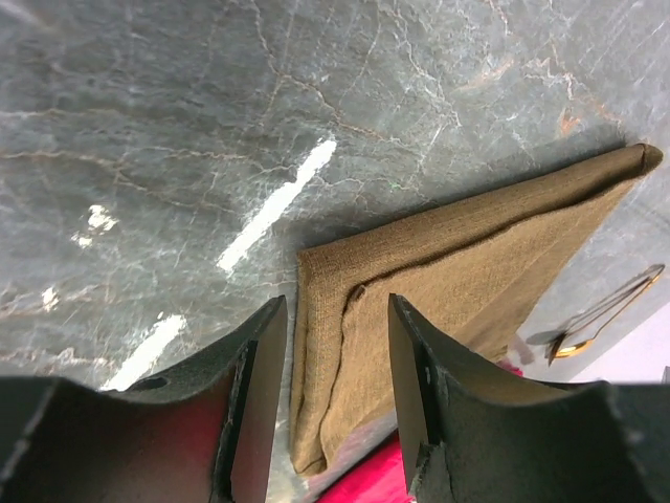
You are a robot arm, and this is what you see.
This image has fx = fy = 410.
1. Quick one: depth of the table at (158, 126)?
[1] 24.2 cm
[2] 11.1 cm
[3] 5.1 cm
[2] 11.1 cm
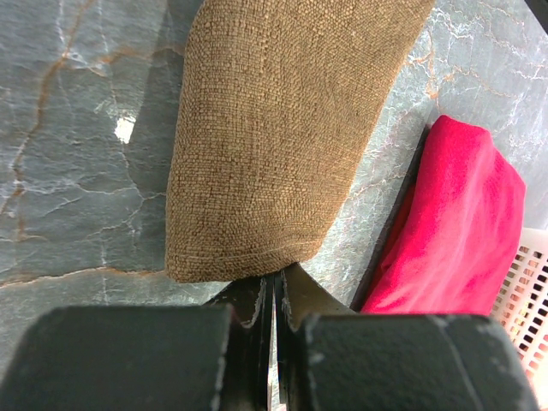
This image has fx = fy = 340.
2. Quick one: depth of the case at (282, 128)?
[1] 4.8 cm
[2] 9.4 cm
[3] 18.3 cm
[2] 9.4 cm
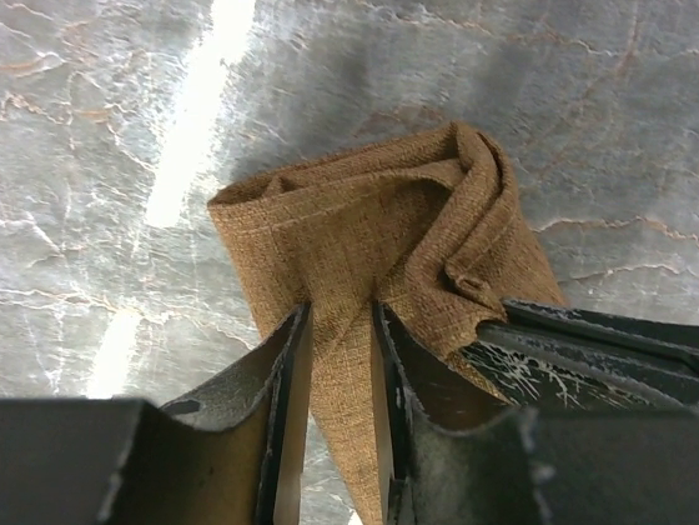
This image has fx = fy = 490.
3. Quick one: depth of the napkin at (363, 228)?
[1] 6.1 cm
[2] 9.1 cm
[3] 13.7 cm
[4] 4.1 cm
[3] 13.7 cm
